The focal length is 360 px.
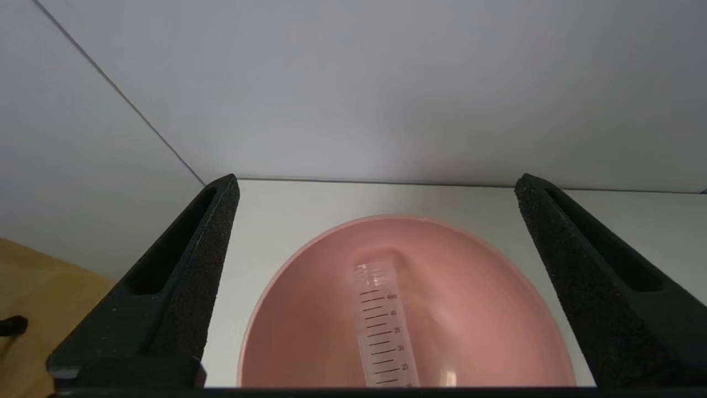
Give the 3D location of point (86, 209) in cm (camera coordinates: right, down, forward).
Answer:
(-30.8, 1.5, 41.3)

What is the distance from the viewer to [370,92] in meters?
0.208

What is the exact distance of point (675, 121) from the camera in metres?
0.201

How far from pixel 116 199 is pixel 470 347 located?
37.3 centimetres

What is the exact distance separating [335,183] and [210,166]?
0.352 ft

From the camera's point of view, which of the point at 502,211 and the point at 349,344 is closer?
the point at 349,344

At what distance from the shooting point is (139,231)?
1.524 ft

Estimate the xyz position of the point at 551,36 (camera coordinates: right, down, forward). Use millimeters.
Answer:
(93, -74, 164)

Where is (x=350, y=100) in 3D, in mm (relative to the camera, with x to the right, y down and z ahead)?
(0, -58, 215)

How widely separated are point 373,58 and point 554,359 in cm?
16.7

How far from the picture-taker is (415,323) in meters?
0.232

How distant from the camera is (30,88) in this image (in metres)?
0.233

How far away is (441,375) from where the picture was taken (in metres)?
0.217

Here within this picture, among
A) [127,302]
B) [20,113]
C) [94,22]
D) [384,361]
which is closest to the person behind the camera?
[127,302]

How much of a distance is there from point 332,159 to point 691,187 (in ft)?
0.848

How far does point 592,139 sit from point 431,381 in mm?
180

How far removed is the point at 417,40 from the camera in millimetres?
174

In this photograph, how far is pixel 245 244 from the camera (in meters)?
0.283

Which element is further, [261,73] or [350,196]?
[350,196]

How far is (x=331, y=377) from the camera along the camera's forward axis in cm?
22.0

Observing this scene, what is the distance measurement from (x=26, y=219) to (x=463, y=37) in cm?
56.5

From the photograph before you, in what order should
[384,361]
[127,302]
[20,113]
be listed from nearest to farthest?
[127,302], [384,361], [20,113]

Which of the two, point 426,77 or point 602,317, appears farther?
point 426,77
